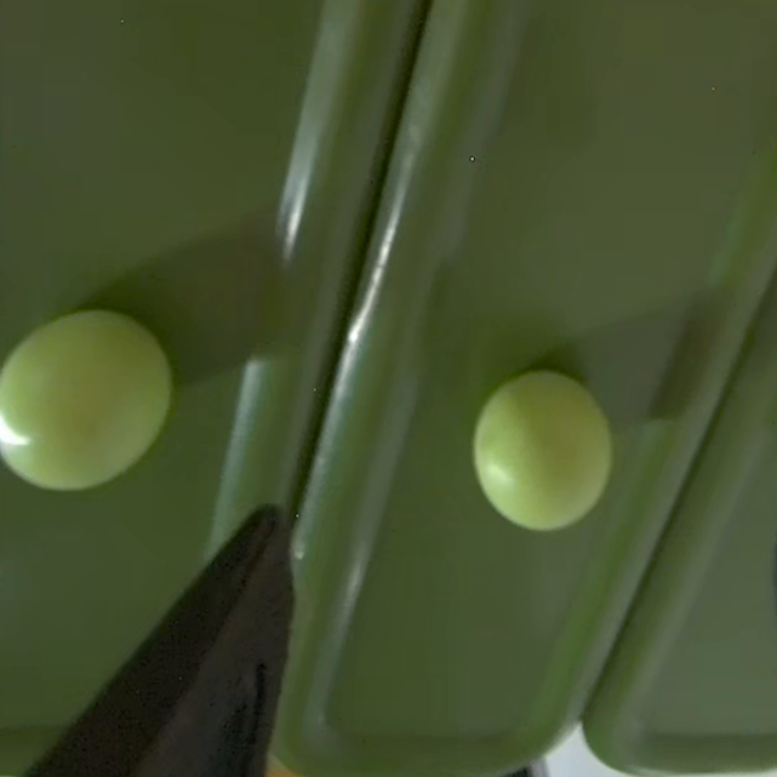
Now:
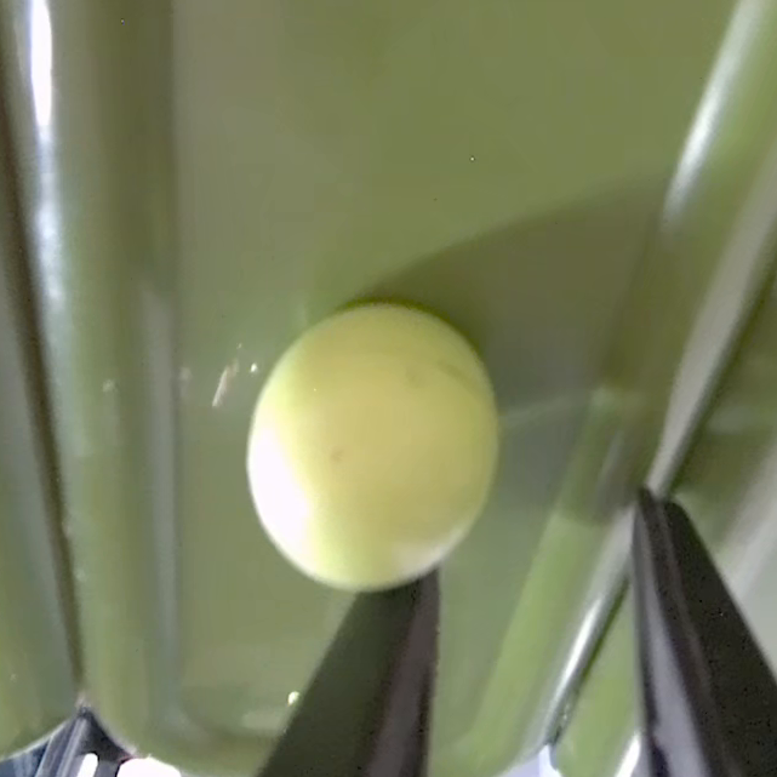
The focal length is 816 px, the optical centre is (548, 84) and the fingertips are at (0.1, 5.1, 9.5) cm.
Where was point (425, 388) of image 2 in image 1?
[565, 408]
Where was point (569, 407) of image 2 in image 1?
[634, 435]
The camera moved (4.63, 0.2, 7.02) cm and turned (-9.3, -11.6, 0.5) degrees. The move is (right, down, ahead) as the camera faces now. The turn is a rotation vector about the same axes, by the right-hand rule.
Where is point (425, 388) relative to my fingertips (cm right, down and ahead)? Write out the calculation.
Same point in image 1: (565, 408)
Lens distortion: small
With the camera's turn undone = (565, 408) rotated by (9.3, 11.6, -0.5) degrees = (731, 267)
Parallax in x = 731 - 425 = 306 px
Pixels from centre = 731 - 548 = 183 px
Depth = (focal length * move right - pixels from centre * move ahead) / parallax = (816 * 4.63 - 183 * 7.02) / 306 = (3778.08 - 1284.66) / 306 = 2493.42 / 306 = 8.1 cm
Right of the camera ≈ -1.2 cm
Down from the camera ≈ 2.8 cm
From the fingertips = (right, down, depth) - fingertips = (-1.2, 2.8, 8.1) - (0.1, 5.1, 9.5) = (-1.3, -2.3, -1.4) cm
Between the fingers? no
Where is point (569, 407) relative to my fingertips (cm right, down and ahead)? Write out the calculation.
Same point in image 1: (634, 435)
Lens distortion: small
With the camera's turn undone = (634, 435) rotated by (9.3, 11.6, -0.5) degrees = (800, 296)
Parallax in x = 800 - 569 = 231 px
Pixels from centre = 800 - 548 = 252 px
Depth = (focal length * move right - pixels from centre * move ahead) / parallax = (816 * 4.63 - 252 * 7.02) / 231 = (3778.08 - 1769.04) / 231 = 2009.04 / 231 = 8.7 cm
Right of the camera ≈ 0.2 cm
Down from the camera ≈ 3.2 cm
From the fingertips = (right, down, depth) - fingertips = (0.2, 3.2, 8.7) - (0.1, 5.1, 9.5) = (0.1, -1.9, -0.8) cm
Between the fingers? no
